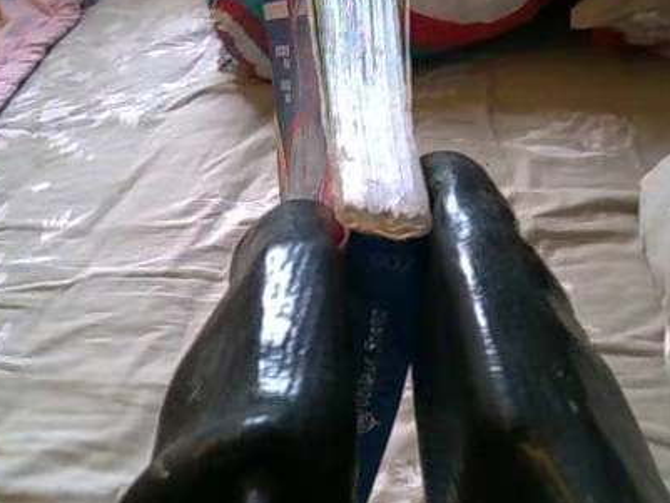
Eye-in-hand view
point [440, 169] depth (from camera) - 87 millimeters
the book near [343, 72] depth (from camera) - 96 millimeters
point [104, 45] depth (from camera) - 1061 millimeters
